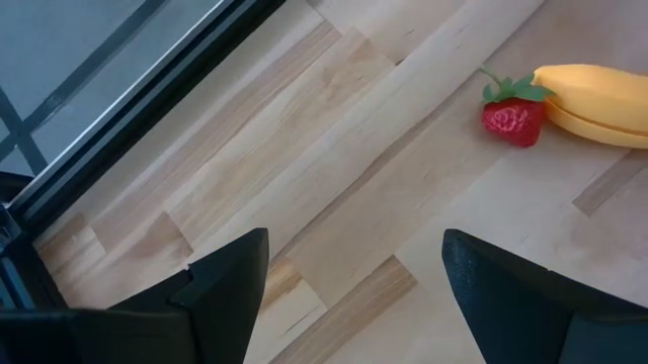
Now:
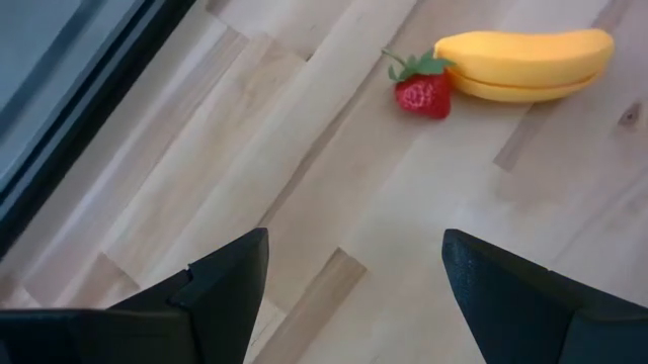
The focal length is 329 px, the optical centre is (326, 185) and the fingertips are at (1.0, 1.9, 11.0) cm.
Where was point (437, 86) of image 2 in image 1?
[532, 113]
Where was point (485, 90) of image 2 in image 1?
[580, 126]
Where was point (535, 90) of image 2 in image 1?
[636, 135]
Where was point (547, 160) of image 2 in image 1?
[635, 212]
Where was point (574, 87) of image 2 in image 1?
out of view
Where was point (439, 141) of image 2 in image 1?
[520, 169]
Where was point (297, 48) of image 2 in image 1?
[389, 50]
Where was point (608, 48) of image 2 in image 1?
out of view
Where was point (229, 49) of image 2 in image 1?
[321, 41]
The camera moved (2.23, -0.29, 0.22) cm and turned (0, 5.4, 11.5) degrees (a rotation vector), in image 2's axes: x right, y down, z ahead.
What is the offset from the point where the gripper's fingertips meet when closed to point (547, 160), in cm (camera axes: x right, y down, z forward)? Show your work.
In image 1: (635, 212)
Lens distortion: small
With the camera's turn undone = (635, 212) rotated by (0, -5.4, -11.5) degrees = (581, 156)
Disparity in x = 581 - 547 = 34 px
Pixels from centre = 581 - 326 = 255 px
Depth = (focal length * move right - pixels from centre * move ahead) / disparity = (329 * 2.23 - 255 * 0.22) / 34 = (733.67 - 56.1) / 34 = 677.57 / 34 = 19.9 cm
Right of the camera = (x - centre x) * depth / focal length = (547 - 326) * 19.9 / 329 = 13.4 cm
Down from the camera = (y - centre y) * depth / focal length = (160 - 185) * 19.9 / 329 = -1.5 cm
Offset = (right, down, depth) - fingertips = (13.4, -1.5, 19.9) - (1.0, 1.9, 11.0) = (12.4, -3.4, 8.9) cm
Between the fingers? no
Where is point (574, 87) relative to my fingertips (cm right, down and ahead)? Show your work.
In image 1: out of view, so can't triangulate
Estimated depth: about 17.6 cm
Right of the camera: about 13.5 cm
Down from the camera: about -5.3 cm
Offset = (right, down, depth) - fingertips = (13.5, -5.3, 17.6) - (1.0, 1.9, 11.0) = (12.5, -7.2, 6.6) cm
Between the fingers? no
